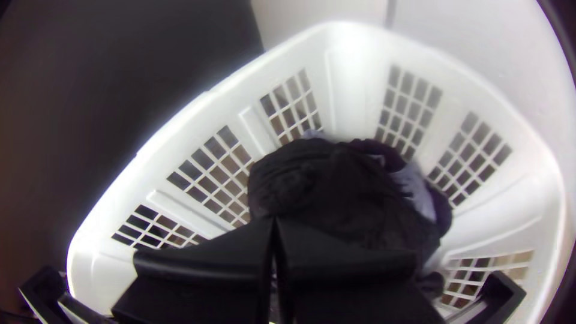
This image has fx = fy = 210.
[request] Estimate the camera's range to the surface at (216,40).
[reply] 0.660 metres
[request] Please report the distance between the lens and the white basket at (348,90).
[reply] 0.298 metres
[request] Please give distance of the white basket at (348,90) from the surface at (216,40).
[reply] 0.608 metres
[request] Depth-wise, which is further back, the surface at (128,95) or the surface at (358,96)?
[reply] The surface at (128,95)
[request] the camera and the surface at (441,157) less than 0.6 metres apart? True or false?
[reply] True
[request] In three-dimensional space, how far apart are the surface at (270,95) and the surface at (358,96)?
[reply] 0.148 metres
[request] From the camera, how far is the surface at (414,216)?
[reply] 0.237 metres
